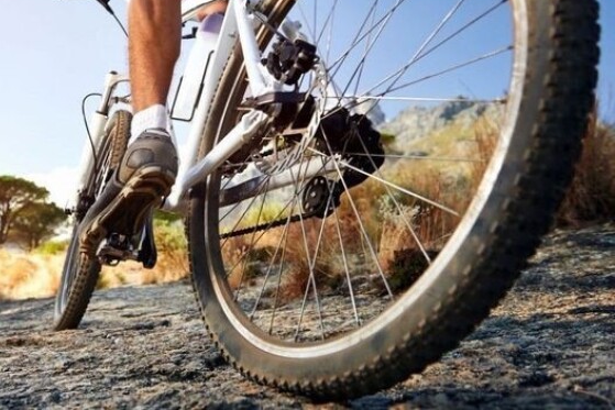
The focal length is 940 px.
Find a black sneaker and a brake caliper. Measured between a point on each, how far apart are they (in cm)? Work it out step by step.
Black sneaker: at (132, 190), depth: about 166.4 cm
Brake caliper: at (290, 59), depth: about 167.1 cm
Gap in the image plane: about 36.3 cm
Depth gap = 167.1 - 166.4 = 0.7 cm
Total distance = sqrt(gap in the image plane^2 + depth gap^2) = sqrt(36.3^2 + 0.7^2) = 36.3 cm
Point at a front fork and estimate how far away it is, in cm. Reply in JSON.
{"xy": [95, 141], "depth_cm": 246.5}
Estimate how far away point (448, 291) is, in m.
1.256
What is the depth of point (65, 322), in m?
2.381
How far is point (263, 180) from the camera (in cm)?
176.5
